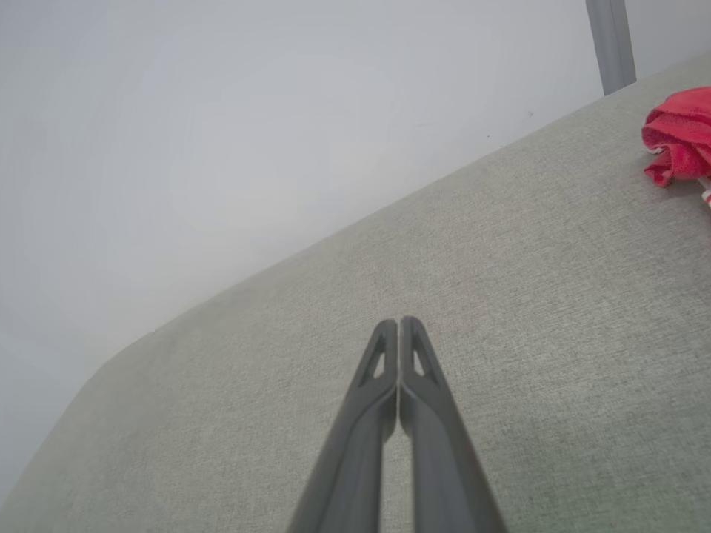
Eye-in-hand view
- Not the pixel distance, the real one: how far is point (425, 162) from point (121, 227)? No need to be exact. Answer in a sentence.
- My estimate is 531 mm.
- Not the pixel distance, the real one: how far is point (227, 167) from point (131, 257)? No need to be exact. Answer in a sentence.
- My estimate is 267 mm.
- Not the pixel distance, the real one: how far is point (601, 512) from point (197, 485)? No need to be exact. Answer in a sentence.
- My estimate is 259 mm.
- Please tell me the depth of point (131, 257) as seen from the camera. No need to be exact. Tell me briefly.
- 695 mm from the camera.
- closer one? point (425, 162) / point (197, 485)
Tell me briefly.
- Point (197, 485).
- Could you estimate how far point (354, 135) is from the camera? No need to be exact. Answer in a sentence.
- The camera is 562 mm from point (354, 135).
- i need the depth for point (601, 512)
No need to be exact. Answer in a sentence.
- That's 129 mm.
